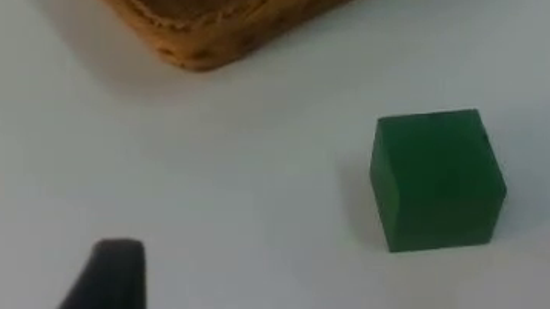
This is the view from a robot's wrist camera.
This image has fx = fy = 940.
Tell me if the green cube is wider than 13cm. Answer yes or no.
No.
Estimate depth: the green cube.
44.2cm.
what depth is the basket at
50.2cm.
